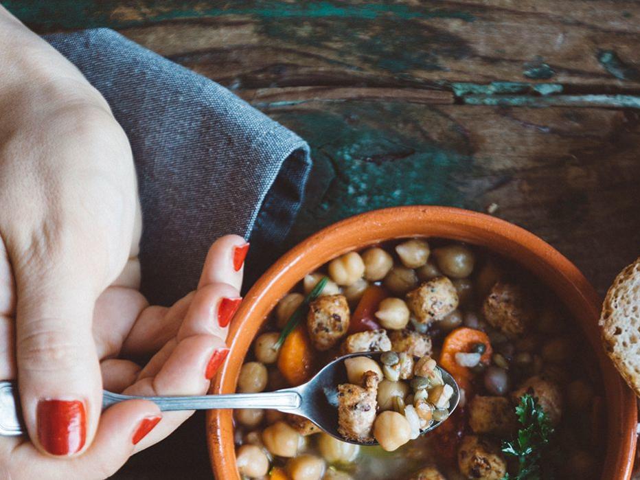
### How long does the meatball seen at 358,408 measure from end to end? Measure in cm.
Around 2.5cm

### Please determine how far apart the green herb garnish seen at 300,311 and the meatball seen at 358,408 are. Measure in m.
Around 0.050m

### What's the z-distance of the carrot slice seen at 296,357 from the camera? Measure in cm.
Around 38.3cm

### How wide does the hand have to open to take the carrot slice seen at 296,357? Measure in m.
Around 0.014m

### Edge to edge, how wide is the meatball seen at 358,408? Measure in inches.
Around 0.5in

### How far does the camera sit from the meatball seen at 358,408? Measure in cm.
Around 35.5cm

